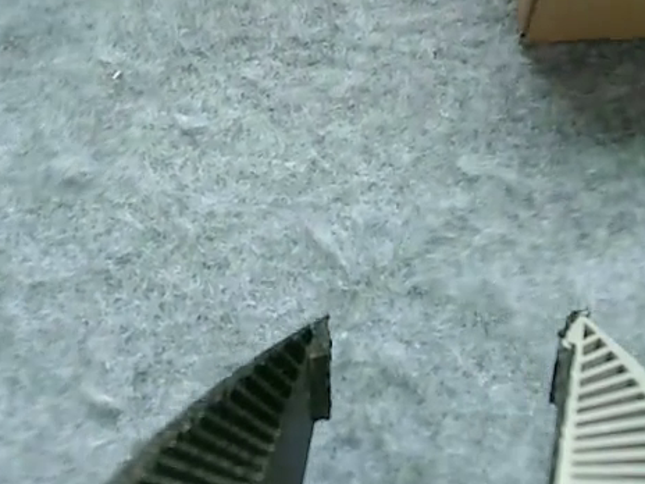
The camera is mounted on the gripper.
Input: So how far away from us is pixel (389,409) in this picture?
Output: 13.8 cm
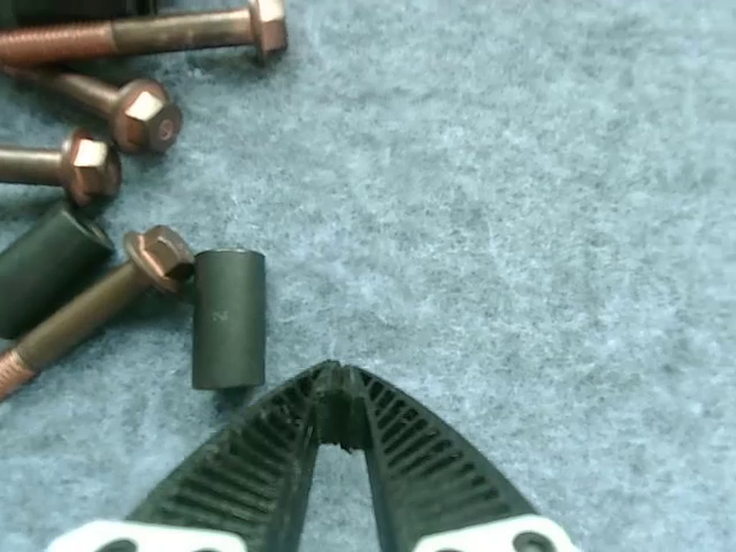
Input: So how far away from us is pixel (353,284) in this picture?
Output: 14.1 cm
